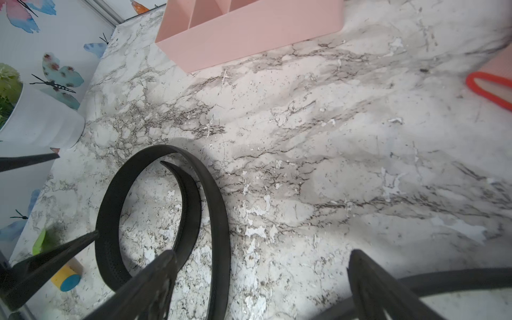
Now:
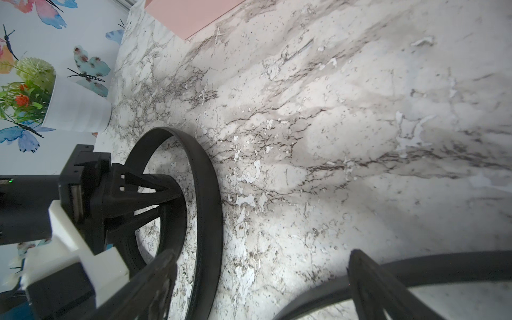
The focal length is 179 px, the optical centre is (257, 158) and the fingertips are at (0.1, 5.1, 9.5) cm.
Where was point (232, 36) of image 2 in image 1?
[240, 81]
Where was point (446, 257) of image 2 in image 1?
[422, 277]
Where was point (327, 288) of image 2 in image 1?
[336, 310]
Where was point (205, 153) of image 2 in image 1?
[212, 185]
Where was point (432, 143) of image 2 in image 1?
[406, 193]
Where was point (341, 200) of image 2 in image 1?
[343, 233]
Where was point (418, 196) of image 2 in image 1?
[399, 231]
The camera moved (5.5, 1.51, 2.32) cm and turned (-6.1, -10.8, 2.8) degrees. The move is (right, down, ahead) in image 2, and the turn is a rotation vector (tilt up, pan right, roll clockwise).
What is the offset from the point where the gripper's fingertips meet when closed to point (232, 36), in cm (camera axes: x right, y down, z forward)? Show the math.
In image 1: (240, 81)
Lens distortion: small
With the camera's turn undone = (240, 81) rotated by (6.1, 10.8, -2.8) degrees = (269, 58)
Shift in x = 269 - 232 = 37 px
Pixels from centre = 269 - 257 = 12 px
Depth = (focal length * move right - pixels from centre * move ahead) / shift = (179 * 5.5 - 12 * 2.32) / 37 = (984.5 - 27.84) / 37 = 956.66 / 37 = 25.9 cm
Right of the camera: about -3.6 cm
Down from the camera: about -16.5 cm
From the fingertips = (right, down, depth) - fingertips = (-3.6, -16.5, 25.9) - (0.1, 5.1, 9.5) = (-3.7, -21.6, 16.4) cm
Would the fingertips close on that exact spot? no
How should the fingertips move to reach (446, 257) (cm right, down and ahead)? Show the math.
In image 1: (422, 277)
Lens distortion: small
With the camera's turn undone = (422, 277) rotated by (6.1, 10.8, -2.8) degrees = (489, 264)
Shift in x = 489 - 446 = 43 px
Pixels from centre = 489 - 257 = 232 px
Depth = (focal length * move right - pixels from centre * move ahead) / shift = (179 * 5.5 - 232 * 2.32) / 43 = (984.5 - 538.24) / 43 = 446.26 / 43 = 10.4 cm
Right of the camera: about 11.0 cm
Down from the camera: about 5.4 cm
From the fingertips = (right, down, depth) - fingertips = (11.0, 5.4, 10.4) - (0.1, 5.1, 9.5) = (10.9, 0.3, 0.9) cm
Would the fingertips close on that exact spot? no
